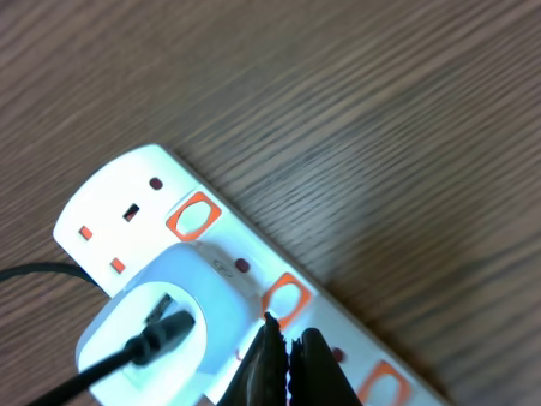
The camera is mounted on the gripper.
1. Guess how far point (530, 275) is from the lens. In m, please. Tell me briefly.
Looking through the camera, point (530, 275) is about 0.166 m away.
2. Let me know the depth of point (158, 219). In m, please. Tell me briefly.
In camera coordinates, point (158, 219) has a depth of 0.176 m.
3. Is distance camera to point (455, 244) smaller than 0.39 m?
yes
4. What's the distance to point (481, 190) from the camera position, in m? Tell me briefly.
Measured from the camera, point (481, 190) is 0.173 m away.
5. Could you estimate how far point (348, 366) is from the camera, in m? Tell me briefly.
Looking through the camera, point (348, 366) is about 0.156 m away.
